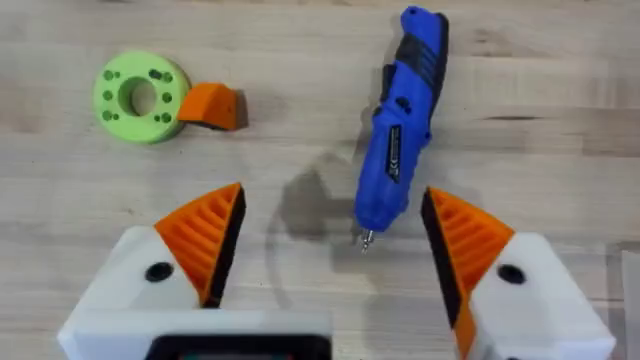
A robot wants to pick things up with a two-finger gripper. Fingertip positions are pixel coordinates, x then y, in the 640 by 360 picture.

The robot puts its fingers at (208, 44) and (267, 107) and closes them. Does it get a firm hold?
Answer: No

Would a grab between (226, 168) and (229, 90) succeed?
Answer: No

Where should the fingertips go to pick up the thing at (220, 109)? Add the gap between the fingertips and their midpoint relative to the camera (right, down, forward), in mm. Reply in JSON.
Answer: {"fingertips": [[202, 145], [206, 67]], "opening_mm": 65, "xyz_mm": [-101, -57, 306]}

